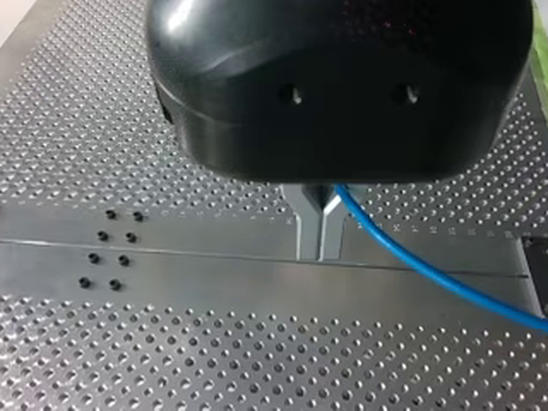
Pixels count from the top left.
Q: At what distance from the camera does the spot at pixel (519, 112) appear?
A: 71 cm
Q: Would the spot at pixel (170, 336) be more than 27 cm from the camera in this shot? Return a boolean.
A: true
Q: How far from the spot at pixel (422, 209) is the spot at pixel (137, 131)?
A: 37 cm
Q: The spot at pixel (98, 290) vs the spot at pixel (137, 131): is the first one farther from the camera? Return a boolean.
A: false
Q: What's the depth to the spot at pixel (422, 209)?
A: 59 cm
